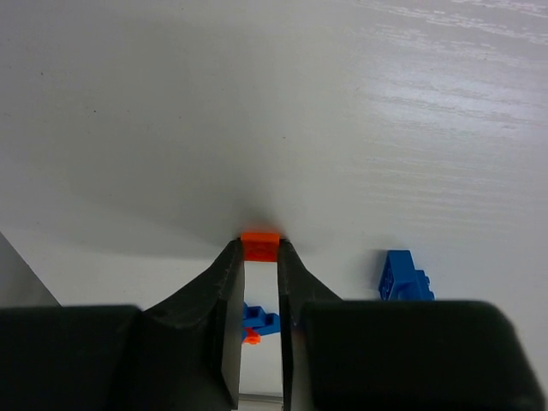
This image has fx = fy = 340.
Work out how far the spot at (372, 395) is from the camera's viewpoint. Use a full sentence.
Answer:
The distance from the camera to the spot at (372, 395) is 2.9 cm.
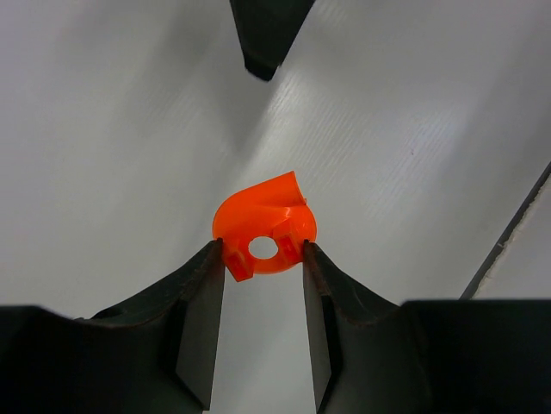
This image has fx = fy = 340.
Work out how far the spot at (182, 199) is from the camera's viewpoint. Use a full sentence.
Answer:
The distance from the camera to the spot at (182, 199) is 29.5 cm.
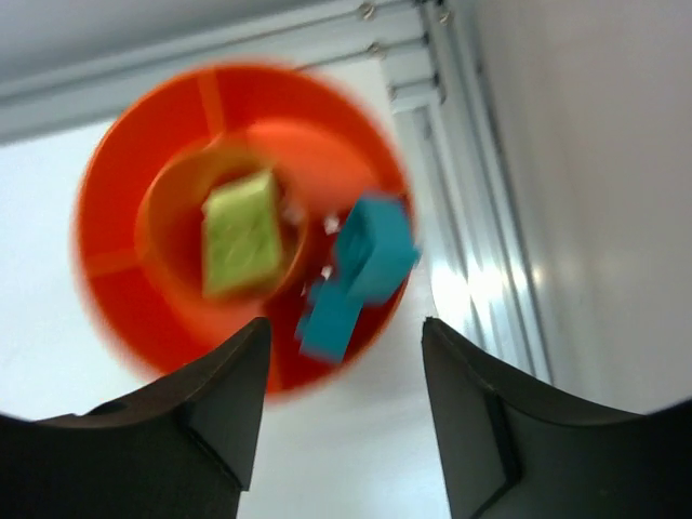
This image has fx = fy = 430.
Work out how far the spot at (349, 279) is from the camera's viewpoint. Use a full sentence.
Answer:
The distance from the camera to the spot at (349, 279) is 16.1 cm.
